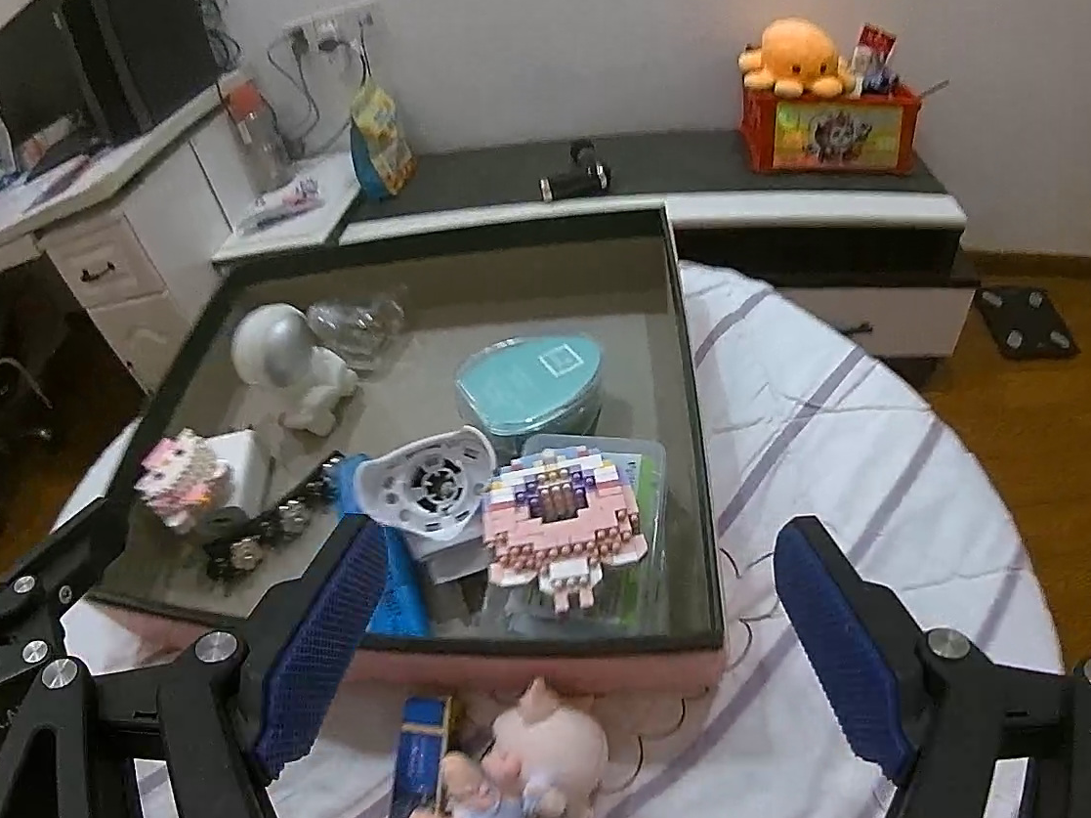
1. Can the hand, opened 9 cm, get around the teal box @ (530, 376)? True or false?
True
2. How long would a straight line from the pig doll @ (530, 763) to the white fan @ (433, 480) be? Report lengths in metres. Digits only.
0.116
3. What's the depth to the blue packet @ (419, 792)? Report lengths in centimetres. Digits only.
16.7
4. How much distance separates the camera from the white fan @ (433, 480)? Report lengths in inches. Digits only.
9.1
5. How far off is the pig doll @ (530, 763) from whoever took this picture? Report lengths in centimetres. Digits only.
15.5
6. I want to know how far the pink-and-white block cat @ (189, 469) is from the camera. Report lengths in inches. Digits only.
9.2
